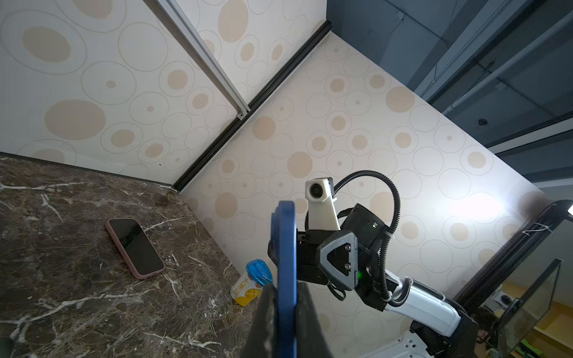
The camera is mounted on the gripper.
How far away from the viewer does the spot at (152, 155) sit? The distance between the lens and the spot at (152, 155) is 68cm.
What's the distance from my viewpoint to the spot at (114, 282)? From the viewpoint of this photo, the spot at (114, 282) is 36cm away.
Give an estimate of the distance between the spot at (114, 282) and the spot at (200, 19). The 3D distance between the spot at (114, 282) and the spot at (200, 19) comes to 58cm.
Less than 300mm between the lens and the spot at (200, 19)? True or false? False
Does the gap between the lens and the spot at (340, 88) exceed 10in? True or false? True
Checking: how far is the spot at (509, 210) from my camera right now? From where the picture was taken, the spot at (509, 210) is about 67cm away.
